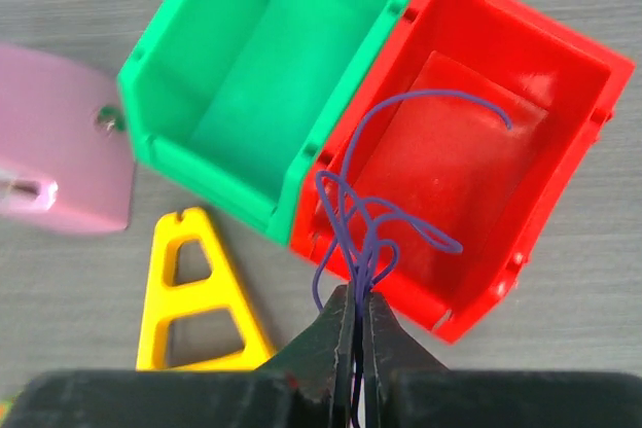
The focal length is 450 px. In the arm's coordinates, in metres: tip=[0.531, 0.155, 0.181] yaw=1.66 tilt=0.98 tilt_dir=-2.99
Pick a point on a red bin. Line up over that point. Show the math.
Red bin: pixel (472, 175)
Going straight down, the gripper lands at: (383, 294)
Gap right in the picture ≈ 0.062 m
Gap up in the picture ≈ 0.083 m
Picture right, in the arm's axes = (cos(yaw), sin(yaw)) = (cos(1.66), sin(1.66)) = (-0.089, 0.996)
Picture up, in the arm's axes = (-sin(yaw), cos(yaw)) = (-0.996, -0.089)
Move = gap right × picture right + gap up × picture up = 0.062 × (-0.089, 0.996) + 0.083 × (-0.996, -0.089) = (-0.088, 0.054) m
New position = tip + move = (0.531, 0.155) + (-0.088, 0.054) = (0.443, 0.209) m
Distance to move = √((-0.088)² + 0.054²) = 0.103 m
Lined up before the move (within 0.02 m)? 0.103 ≥ 0.02, so no
